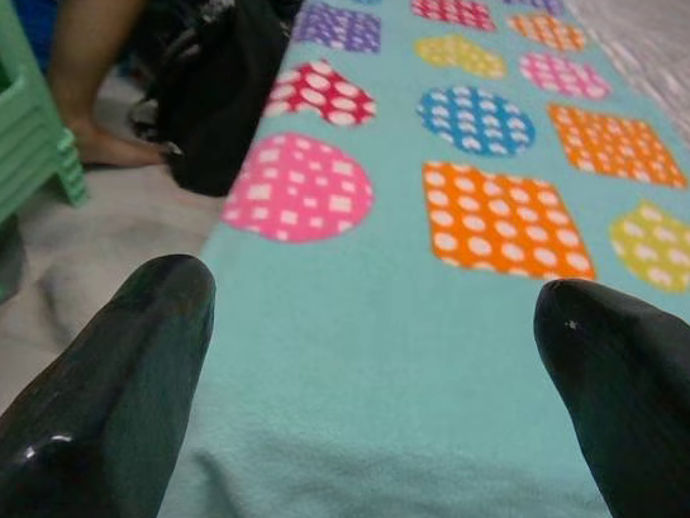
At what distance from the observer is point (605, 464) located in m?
0.078

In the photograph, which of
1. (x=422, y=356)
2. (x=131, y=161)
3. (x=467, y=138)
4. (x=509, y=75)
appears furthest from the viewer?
(x=131, y=161)

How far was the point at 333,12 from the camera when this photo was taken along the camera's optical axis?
718 millimetres

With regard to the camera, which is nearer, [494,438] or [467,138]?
[494,438]

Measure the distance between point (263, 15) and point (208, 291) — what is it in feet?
2.830

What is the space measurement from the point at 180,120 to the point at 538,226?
76.9 cm

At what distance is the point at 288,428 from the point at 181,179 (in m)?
0.841

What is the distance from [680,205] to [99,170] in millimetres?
978

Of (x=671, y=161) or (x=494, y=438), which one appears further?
(x=671, y=161)

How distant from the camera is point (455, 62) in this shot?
0.671 meters

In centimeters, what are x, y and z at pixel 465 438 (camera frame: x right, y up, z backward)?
(6.7, -10.0, -28.8)

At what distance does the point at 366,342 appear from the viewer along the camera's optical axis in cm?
32.4

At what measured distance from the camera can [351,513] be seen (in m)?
0.277

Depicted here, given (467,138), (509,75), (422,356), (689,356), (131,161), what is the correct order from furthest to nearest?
1. (131,161)
2. (509,75)
3. (467,138)
4. (422,356)
5. (689,356)

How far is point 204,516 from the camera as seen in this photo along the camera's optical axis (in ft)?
0.896

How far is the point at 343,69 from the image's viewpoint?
1.966ft

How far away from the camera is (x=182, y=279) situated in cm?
8.9

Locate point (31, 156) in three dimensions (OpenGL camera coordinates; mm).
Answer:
(-486, 159, -800)

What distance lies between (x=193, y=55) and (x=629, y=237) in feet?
2.609

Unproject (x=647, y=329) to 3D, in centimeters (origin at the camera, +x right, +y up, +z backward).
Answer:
(4.2, -1.0, -7.2)

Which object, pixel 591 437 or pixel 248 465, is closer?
pixel 591 437

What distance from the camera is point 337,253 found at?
377mm

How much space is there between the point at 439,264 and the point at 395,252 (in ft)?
0.112
